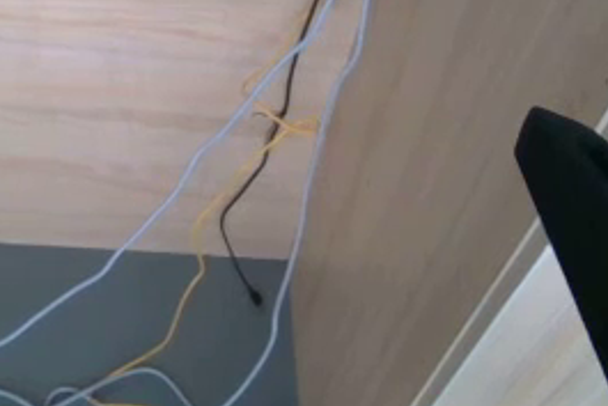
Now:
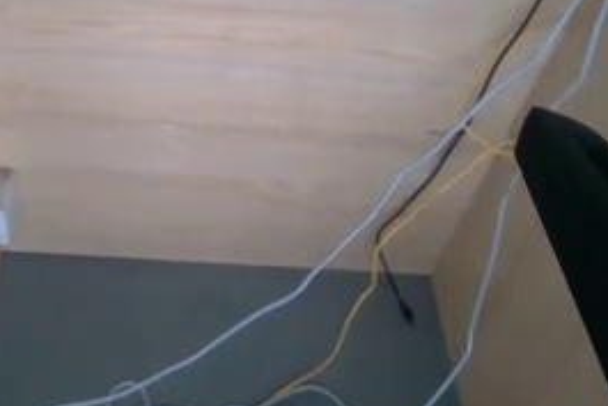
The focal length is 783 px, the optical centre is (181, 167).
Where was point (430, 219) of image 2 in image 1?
[272, 203]
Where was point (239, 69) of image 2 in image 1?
[48, 48]
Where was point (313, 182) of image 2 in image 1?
[149, 164]
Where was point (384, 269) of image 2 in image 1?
[228, 253]
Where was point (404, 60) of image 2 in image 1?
[210, 40]
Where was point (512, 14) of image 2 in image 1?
out of view
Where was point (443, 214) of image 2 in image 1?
[284, 198]
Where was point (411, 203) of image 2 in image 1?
[249, 186]
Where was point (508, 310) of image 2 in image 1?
[323, 293]
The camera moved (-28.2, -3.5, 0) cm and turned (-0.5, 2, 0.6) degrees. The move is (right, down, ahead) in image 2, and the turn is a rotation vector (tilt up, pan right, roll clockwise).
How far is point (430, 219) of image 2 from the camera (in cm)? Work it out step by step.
Same point in image 1: (272, 203)
Lens distortion: small
Without the rotation = (272, 203) rotated by (0.5, -2, -0.6) degrees = (245, 195)
Parallax in x = 245 - 430 = -185 px
Pixels from centre = 245 - 181 = 64 px
Depth = (focal length * move right - pixels from centre * move ahead) / parallax = (783 * (-28.2) - 64 * 0) / (-185) = (-22080.6 - 0) / (-185) = -22080.6 / (-185) = 119.4 cm
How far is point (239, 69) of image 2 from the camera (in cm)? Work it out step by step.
Same point in image 1: (48, 48)
Lens distortion: small
Without the rotation = (48, 48) rotated by (0.5, -2, -0.6) degrees = (18, 42)
Parallax in x = 18 - 239 = -221 px
Pixels from centre = 18 - 181 = -163 px
Depth = (focal length * move right - pixels from centre * move ahead) / parallax = (783 * (-28.2) - (-163) * 0) / (-221) = (-22080.6 - 0) / (-221) = -22080.6 / (-221) = 99.9 cm
